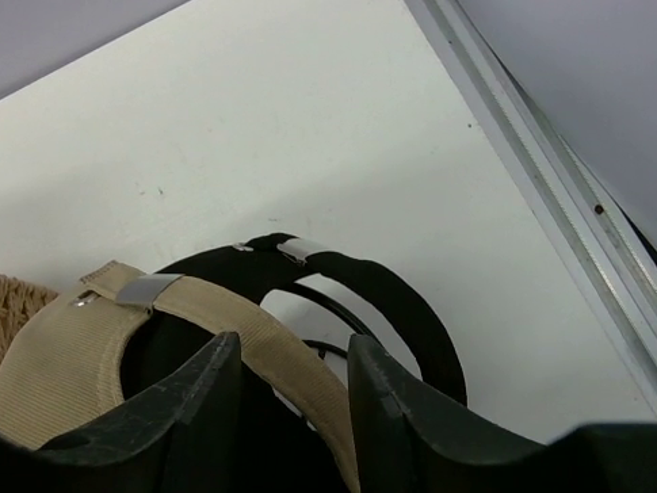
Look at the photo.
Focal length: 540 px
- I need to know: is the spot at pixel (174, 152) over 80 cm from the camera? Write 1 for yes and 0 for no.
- 0
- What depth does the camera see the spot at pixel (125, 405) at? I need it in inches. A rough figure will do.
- 4 in or so.
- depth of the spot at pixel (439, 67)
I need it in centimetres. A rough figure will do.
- I'd say 45 cm.
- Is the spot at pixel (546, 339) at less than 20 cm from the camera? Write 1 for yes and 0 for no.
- 0
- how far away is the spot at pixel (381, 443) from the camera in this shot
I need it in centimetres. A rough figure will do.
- Its depth is about 9 cm.
